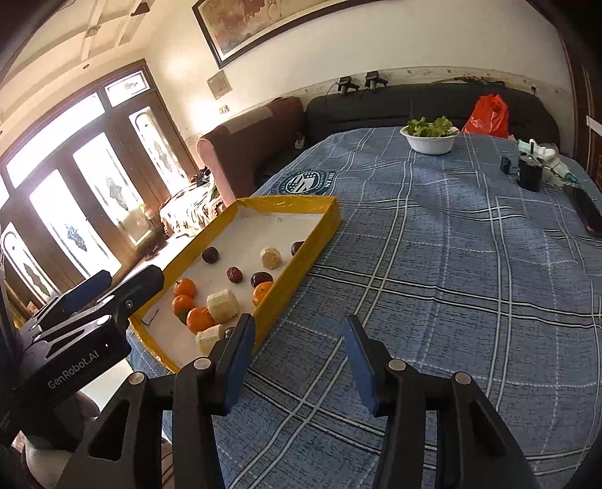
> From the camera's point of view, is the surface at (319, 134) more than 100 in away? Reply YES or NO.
NO
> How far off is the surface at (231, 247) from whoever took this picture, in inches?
15.7
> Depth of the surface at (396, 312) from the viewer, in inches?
8.5
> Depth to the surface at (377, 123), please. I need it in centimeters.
127.2
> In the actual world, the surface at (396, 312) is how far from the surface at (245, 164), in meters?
1.466
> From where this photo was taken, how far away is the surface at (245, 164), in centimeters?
142.9
